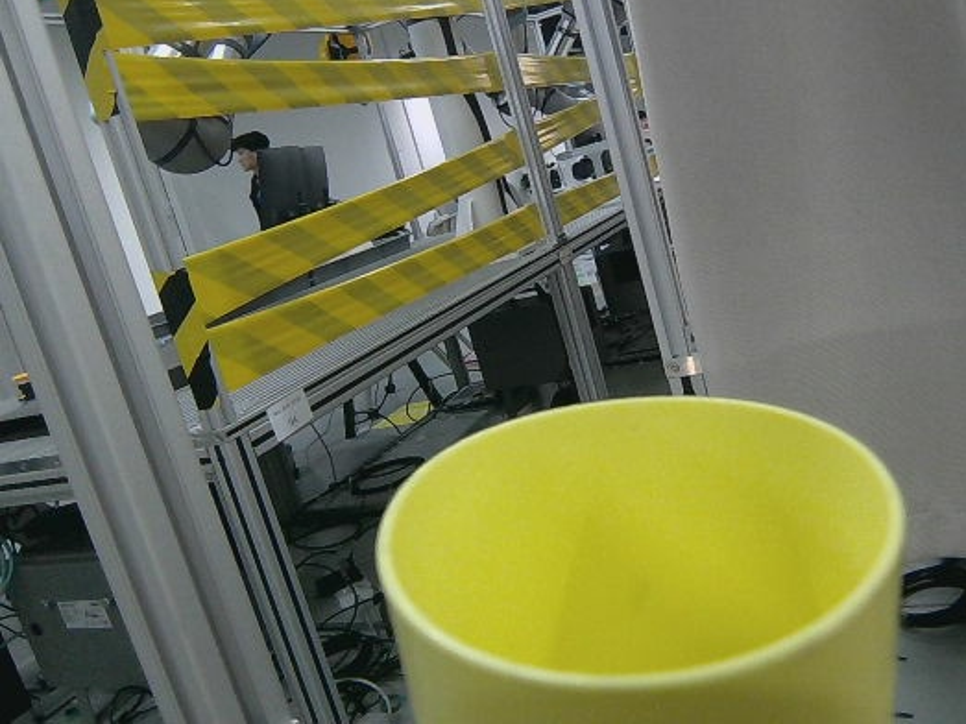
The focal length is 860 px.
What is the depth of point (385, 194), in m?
1.596
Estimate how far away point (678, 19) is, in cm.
79.5
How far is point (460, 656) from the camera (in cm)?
9.4
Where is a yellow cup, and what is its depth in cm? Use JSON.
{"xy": [638, 558], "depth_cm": 15.6}
